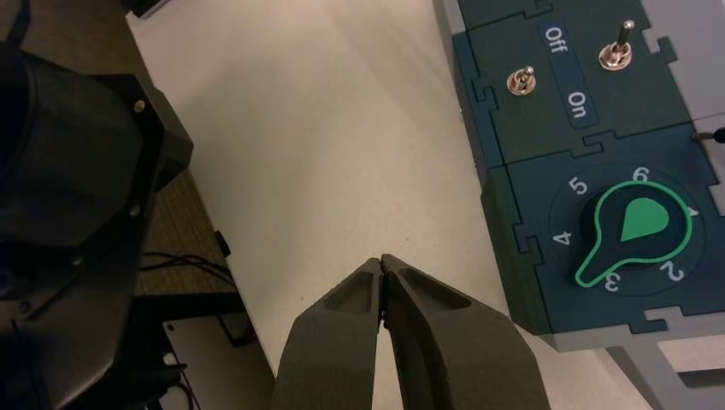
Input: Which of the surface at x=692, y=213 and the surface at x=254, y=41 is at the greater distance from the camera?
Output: Probably the surface at x=254, y=41.
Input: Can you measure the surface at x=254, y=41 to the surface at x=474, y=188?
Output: Roughly 30 centimeters.
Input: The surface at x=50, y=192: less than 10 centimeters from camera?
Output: no
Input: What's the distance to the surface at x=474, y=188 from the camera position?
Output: The surface at x=474, y=188 sits about 31 centimeters away.
